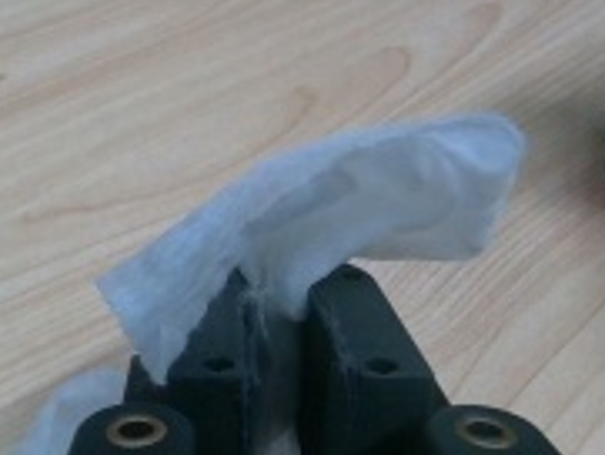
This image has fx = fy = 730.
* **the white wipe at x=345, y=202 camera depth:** 9.9 cm.
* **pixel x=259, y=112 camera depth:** 22.3 cm.
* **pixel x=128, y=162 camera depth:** 20.0 cm.
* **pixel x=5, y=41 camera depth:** 22.9 cm.
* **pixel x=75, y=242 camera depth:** 17.7 cm.
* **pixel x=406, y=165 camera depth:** 9.9 cm.
